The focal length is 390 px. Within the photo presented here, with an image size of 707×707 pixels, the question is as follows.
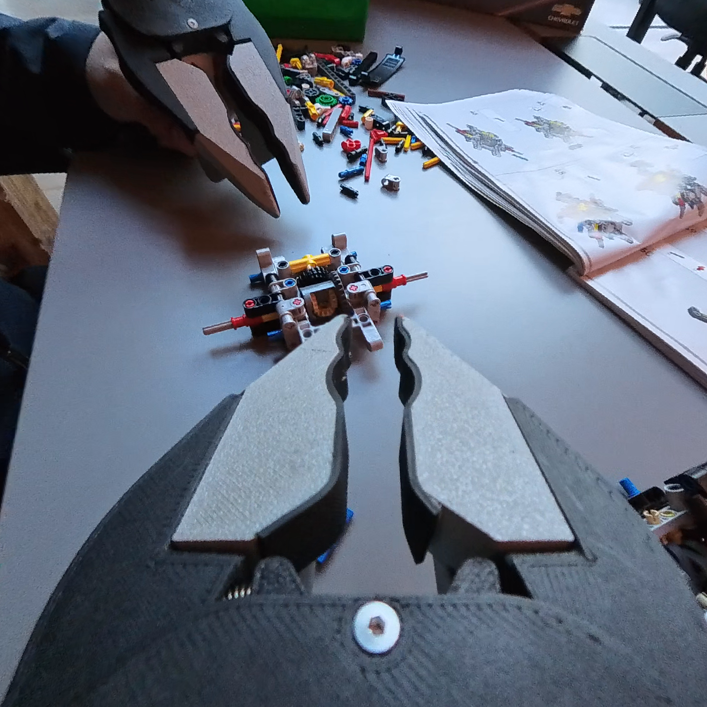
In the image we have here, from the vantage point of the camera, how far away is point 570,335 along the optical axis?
0.241 meters

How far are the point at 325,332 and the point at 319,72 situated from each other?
449 millimetres

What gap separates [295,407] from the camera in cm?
9.2

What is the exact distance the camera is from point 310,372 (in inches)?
4.11

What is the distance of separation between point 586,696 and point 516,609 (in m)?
0.010

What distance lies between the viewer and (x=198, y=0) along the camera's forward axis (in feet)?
0.798

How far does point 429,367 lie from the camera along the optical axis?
10.5 centimetres

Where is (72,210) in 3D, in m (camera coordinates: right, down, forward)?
(-0.197, -0.100, 0.289)

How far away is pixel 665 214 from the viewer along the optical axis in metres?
0.284

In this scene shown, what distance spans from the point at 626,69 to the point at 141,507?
29.43 inches

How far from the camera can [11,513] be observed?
17.1 cm

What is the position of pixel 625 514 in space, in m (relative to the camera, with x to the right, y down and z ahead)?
(0.048, 0.028, 0.066)

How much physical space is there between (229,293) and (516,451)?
0.693ft

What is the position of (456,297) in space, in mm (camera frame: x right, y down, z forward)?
(69, -37, 256)

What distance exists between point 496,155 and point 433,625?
389mm

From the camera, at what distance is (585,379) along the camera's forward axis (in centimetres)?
22.2

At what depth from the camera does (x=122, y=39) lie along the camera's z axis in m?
0.227

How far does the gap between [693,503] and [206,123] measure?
12.02 inches
